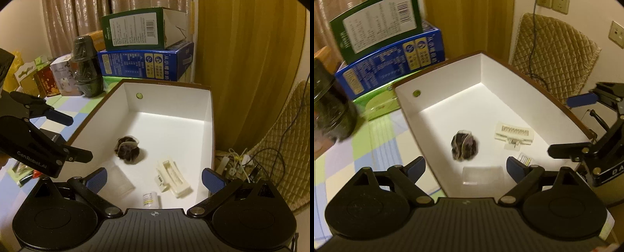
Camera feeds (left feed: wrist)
Tell me the distance between the camera and the dark jar near x=85, y=66. Measure in cm. Reply in plain English. Depth: 45.9 centimetres.
The dark scrunchie near x=127, y=150 width, in cm? Reply in plain English. 5.7 centimetres wide.
